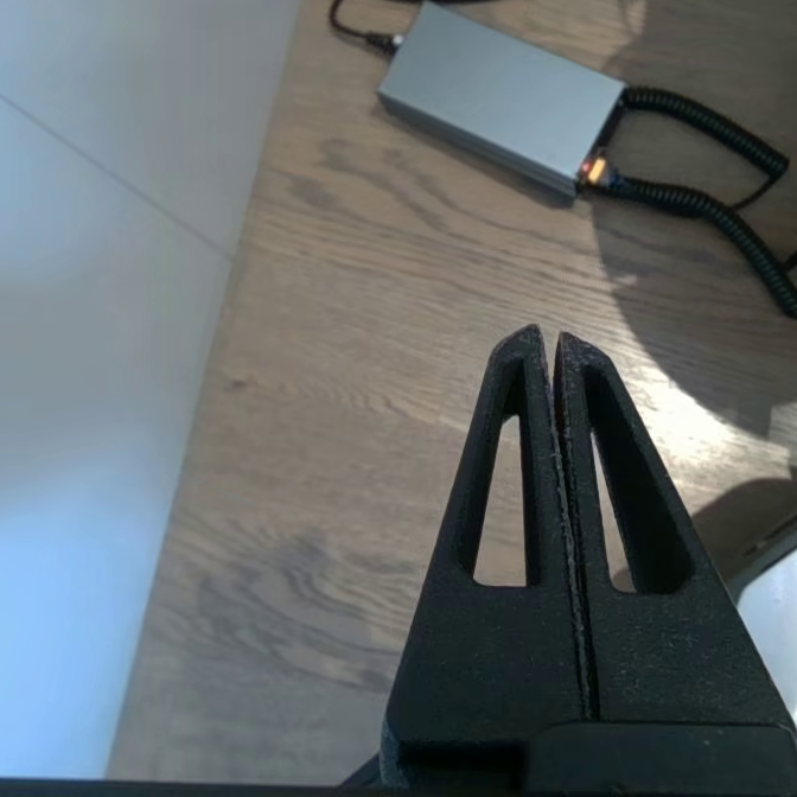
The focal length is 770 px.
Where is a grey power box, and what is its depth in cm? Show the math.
Location: (518, 104)
Endpoints: (398, 49), (597, 141)
Size in the image = sqrt((597 - 398)^2 + (141 - 49)^2) = 219 px
Physical size ≈ 23.0 cm
Distance = focal length * physical size / size in the image = 770 * 23.0 / 219 = 80.9 cm
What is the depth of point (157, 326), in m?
0.692
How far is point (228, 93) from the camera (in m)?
0.736
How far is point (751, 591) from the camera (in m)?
0.492
